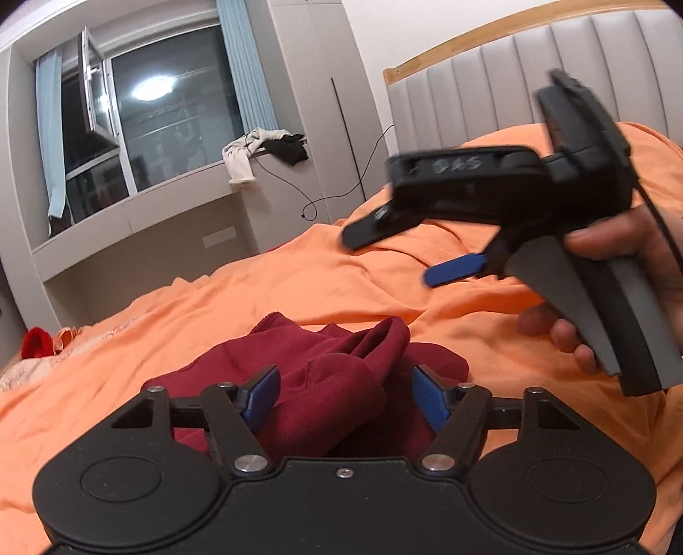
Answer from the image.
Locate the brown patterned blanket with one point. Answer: Not visible.
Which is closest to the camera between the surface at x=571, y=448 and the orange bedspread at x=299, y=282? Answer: The surface at x=571, y=448.
